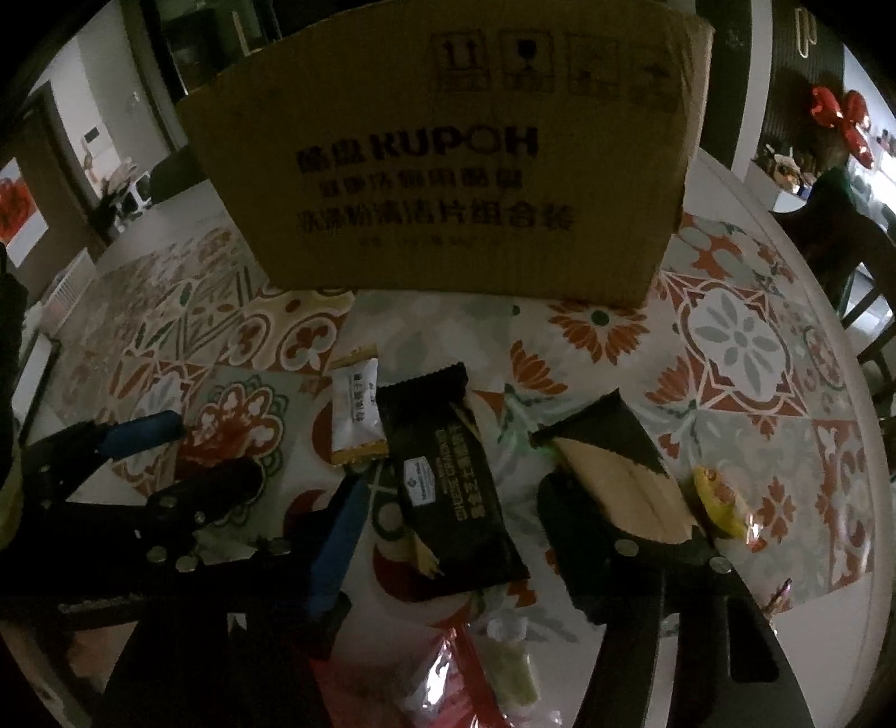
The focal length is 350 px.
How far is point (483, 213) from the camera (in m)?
0.132
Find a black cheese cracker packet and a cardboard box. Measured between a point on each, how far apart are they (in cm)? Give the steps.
Black cheese cracker packet: pixel (465, 549), depth ~ 10.6 cm
Cardboard box: pixel (443, 145), depth ~ 10.6 cm
Difference in the image plane ~ 14.4 cm
Depth difference = 10.6 - 10.6 = 0.0 cm
Total distance = sqrt(difference in the image plane**2 + depth difference**2) = sqrt(14.4**2 + 0.0**2) = 14.4 cm
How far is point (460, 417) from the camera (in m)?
0.132
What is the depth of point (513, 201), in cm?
12.3
